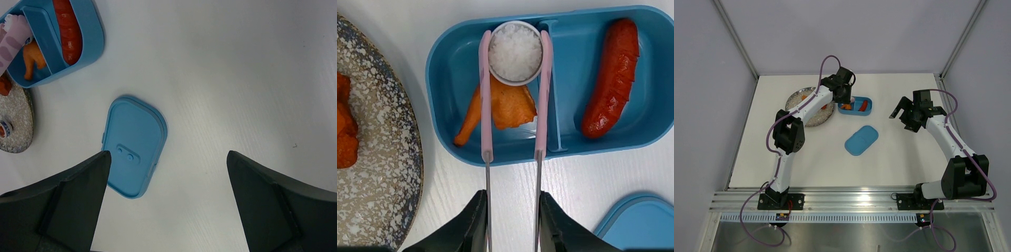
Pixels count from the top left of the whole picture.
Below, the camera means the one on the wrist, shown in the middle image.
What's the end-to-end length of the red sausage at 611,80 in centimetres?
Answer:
Taking its longest dimension, the red sausage at 611,80 measures about 9.2 cm.
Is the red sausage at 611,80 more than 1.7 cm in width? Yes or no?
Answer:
Yes.
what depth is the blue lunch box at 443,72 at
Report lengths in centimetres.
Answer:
As far as I can tell, the blue lunch box at 443,72 is 22.4 cm from the camera.
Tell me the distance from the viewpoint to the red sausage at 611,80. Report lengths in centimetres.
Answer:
The red sausage at 611,80 is at a depth of 21.9 cm.
